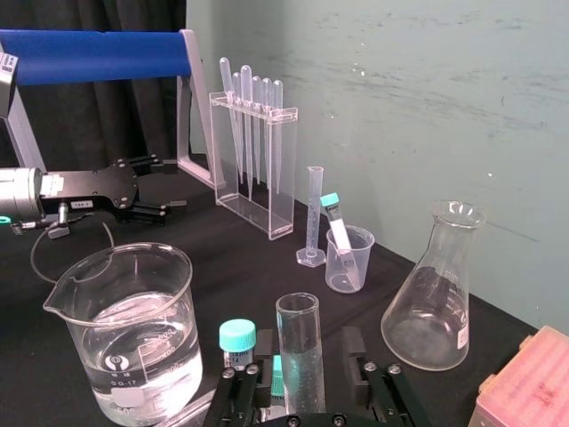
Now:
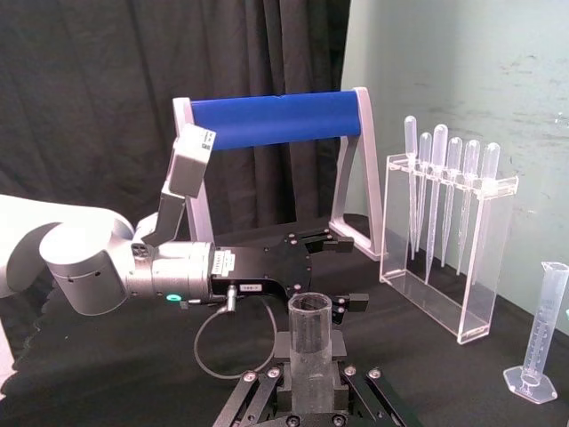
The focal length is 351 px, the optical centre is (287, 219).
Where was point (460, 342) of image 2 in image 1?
[270, 238]
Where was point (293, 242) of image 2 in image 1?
[121, 165]
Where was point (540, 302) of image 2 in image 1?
[310, 195]
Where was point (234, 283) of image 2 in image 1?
[64, 201]
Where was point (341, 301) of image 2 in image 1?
[163, 207]
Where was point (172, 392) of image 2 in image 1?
[16, 308]
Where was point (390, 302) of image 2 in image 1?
[223, 218]
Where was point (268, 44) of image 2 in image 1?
out of view
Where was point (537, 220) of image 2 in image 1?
[346, 151]
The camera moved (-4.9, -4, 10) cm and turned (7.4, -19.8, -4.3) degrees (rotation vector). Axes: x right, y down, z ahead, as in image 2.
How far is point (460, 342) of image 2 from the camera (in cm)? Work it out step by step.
Same point in image 1: (270, 238)
Lens distortion: small
With the camera's turn undone = (270, 238) rotated by (-7.4, 19.8, 4.3) degrees = (392, 290)
Parallax in x = 392 - 460 = -68 px
Pixels from centre = 392 - 287 = 105 px
Depth = (focal length * move right - pixels from centre * move ahead) / parallax = (351 * (-4.9) - 105 * 10) / (-68) = (-1719.9 - 1050) / (-68) = -2769.9 / (-68) = 40.7 cm
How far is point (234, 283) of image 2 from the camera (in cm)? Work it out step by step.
Same point in image 1: (64, 201)
Lens distortion: small
With the camera's turn undone = (64, 201) rotated by (-7.4, 19.8, 4.3) degrees = (209, 236)
Parallax in y = 236 - 283 = -47 px
Pixels from centre = 236 - 219 = 17 px
Depth = (focal length * move down - pixels from centre * move ahead) / parallax = (351 * (-4) - 17 * 10) / (-47) = (-1404 - 170) / (-47) = -1574 / (-47) = 33.5 cm
